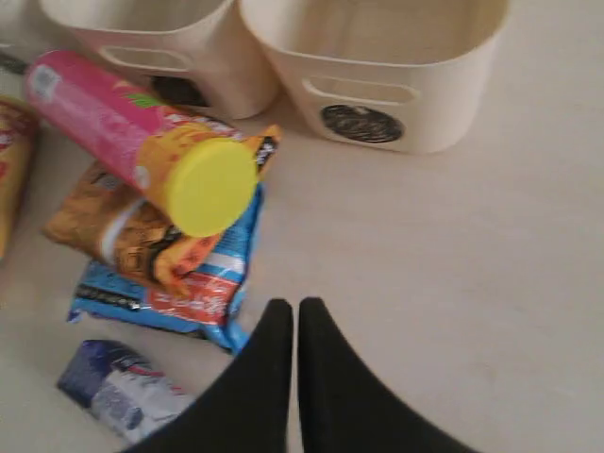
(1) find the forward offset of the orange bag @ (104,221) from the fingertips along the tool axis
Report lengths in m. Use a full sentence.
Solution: To be level with the orange bag @ (104,221), the gripper must still advance 0.226 meters.
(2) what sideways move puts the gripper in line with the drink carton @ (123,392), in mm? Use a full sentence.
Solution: Measured left/right from the fingertips, the drink carton @ (123,392) sits 129 millimeters to the left.
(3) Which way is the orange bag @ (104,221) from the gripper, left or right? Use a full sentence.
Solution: Relative to the gripper, the orange bag @ (104,221) is on the left.
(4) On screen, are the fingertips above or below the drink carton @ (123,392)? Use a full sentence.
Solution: The fingertips appear above the drink carton @ (123,392) in the photo.
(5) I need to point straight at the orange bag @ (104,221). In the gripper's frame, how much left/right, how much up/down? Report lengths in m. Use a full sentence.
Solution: To line the gripper up with the orange bag @ (104,221) in its own frame, it should move 0.144 meters to the left and 0.061 meters down.
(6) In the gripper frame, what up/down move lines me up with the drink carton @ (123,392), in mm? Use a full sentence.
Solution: The TCP, moving up or down in the tool frame to center on the drink carton @ (123,392), needs to go 179 millimeters down.
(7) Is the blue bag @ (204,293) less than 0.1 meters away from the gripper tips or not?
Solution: No.
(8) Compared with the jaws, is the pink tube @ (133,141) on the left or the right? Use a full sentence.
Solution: Relative to the end effector, the pink tube @ (133,141) falls on the left.
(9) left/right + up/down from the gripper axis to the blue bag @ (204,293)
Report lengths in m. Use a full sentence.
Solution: The in-plane displacement from the gripper axis to the blue bag @ (204,293) amounts to 0.070 meters to the left and 0.115 meters down.
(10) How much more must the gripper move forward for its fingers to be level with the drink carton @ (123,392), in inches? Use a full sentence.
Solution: The fingertips would draw even with the drink carton @ (123,392) after a forward move of 7.0 inches.
